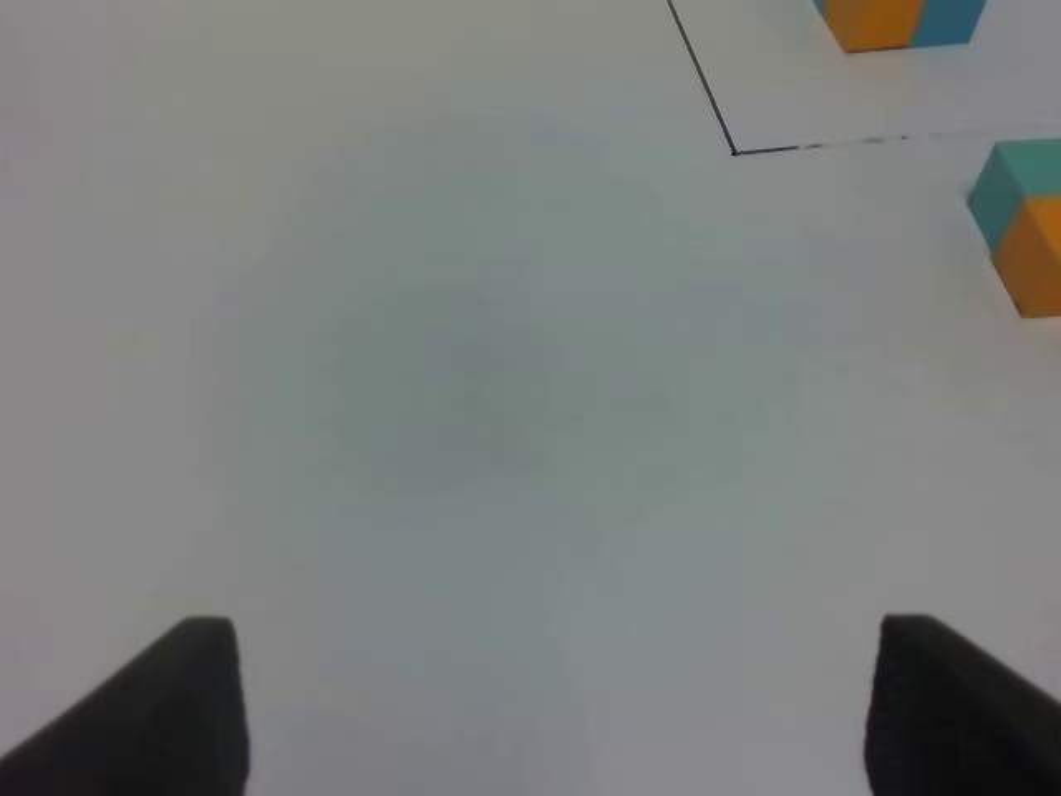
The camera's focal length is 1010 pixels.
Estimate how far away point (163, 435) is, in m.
0.428
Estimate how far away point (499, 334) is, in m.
0.461
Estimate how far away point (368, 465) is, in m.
0.419
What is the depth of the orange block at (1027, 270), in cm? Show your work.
Physical size: about 5.3 cm
Opposite edges: (1027, 199), (1027, 317)
Apparent size = 317 - 199 = 118 px
Distance = focal length * physical size / apparent size = 1010 * 5.3 / 118 = 45.4 cm
